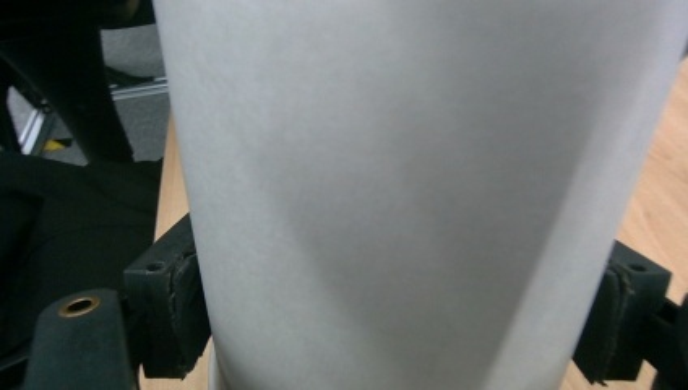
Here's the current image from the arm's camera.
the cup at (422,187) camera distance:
4 cm.
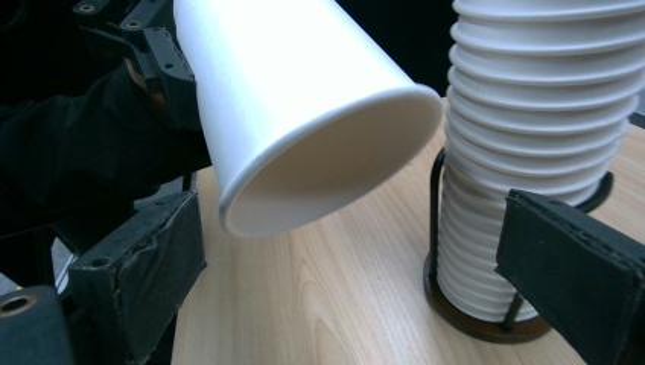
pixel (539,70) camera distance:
14 cm.
